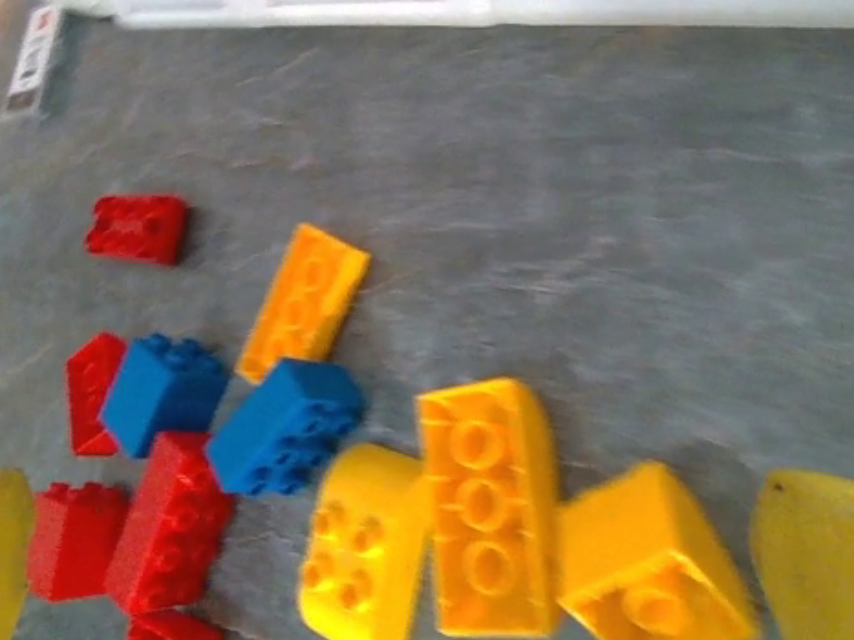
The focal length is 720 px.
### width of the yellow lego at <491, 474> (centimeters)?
approximately 3.5 cm

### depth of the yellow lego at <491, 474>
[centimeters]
approximately 19.7 cm

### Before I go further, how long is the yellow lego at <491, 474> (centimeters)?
approximately 6.4 cm

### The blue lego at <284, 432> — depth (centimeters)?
approximately 23.5 cm

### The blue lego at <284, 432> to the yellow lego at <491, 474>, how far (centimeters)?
approximately 7.3 cm

